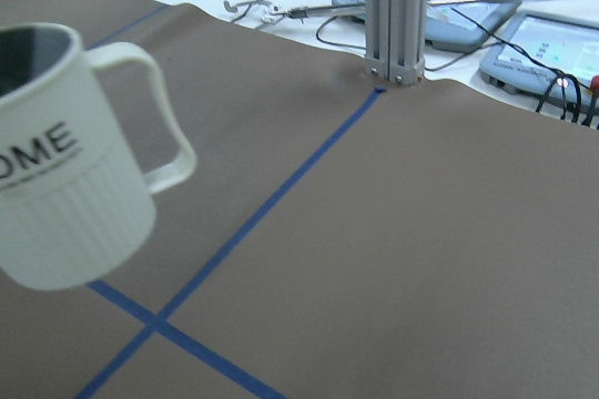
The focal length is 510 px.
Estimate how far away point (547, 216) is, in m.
0.453
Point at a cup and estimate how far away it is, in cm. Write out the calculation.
Position in the image: (78, 208)
Opposite edges: (98, 48), (98, 277)
Apparent size = 277 − 48 = 229 px
Actual size ≈ 11.7 cm
Distance = focal length × actual size ÷ apparent size = 510 × 11.7 ÷ 229 = 26.1 cm
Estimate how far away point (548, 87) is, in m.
0.712
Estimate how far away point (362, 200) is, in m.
0.474
